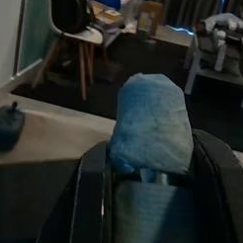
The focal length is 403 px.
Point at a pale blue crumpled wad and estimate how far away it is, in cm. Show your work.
Location: (147, 126)
Endpoints: (116, 121), (192, 135)
Size in the image = sqrt((192 - 116)**2 + (135 - 121)**2) = 77 px
True size ~ 1.9 cm
Distance = focal length * true size / size in the image = 403 * 1.9 / 77 = 9.9 cm
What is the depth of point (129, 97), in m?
0.106
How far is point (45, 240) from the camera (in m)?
0.072
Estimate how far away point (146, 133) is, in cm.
9.5
